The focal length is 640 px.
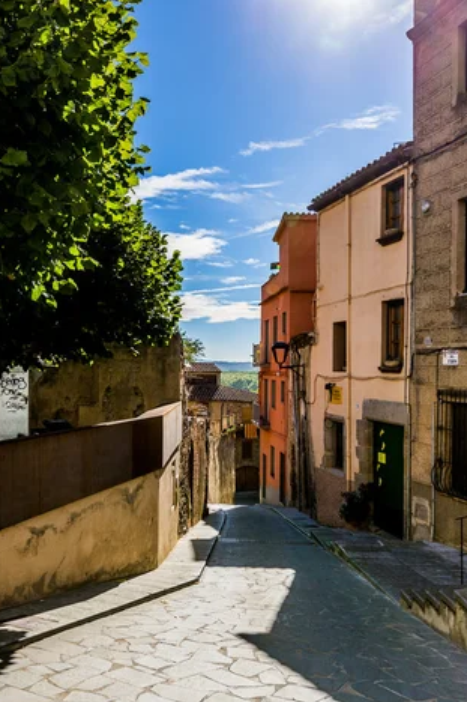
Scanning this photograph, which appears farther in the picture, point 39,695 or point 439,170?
point 439,170

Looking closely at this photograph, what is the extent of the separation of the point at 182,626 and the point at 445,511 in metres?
6.77

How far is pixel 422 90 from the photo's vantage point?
13.6 metres

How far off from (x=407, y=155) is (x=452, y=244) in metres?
2.91

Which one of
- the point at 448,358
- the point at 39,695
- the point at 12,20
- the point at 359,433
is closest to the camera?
the point at 39,695

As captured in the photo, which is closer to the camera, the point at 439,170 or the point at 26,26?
the point at 26,26

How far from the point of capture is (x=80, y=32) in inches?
250

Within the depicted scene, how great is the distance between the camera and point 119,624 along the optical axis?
7.43m

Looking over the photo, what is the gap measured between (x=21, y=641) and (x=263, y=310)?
25368mm

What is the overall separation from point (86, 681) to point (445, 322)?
31.1ft

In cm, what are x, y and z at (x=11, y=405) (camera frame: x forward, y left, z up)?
(1485, 507, -125)

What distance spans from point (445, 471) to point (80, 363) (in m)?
8.57

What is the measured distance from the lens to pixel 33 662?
6053 millimetres

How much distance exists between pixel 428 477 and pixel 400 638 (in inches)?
240

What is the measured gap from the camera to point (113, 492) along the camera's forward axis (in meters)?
9.37

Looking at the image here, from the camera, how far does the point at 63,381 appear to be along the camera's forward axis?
15.5 metres

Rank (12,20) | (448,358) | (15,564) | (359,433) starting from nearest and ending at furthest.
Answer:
(12,20)
(15,564)
(448,358)
(359,433)

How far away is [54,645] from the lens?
6.56 meters

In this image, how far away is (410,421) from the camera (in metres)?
13.8

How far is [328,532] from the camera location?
15.1 m

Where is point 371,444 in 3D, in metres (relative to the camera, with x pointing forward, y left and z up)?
(16.21, -3.54, -2.39)

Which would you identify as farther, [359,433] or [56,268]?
[359,433]

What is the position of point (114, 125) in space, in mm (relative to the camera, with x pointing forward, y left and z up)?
(7658, 1365, 2595)
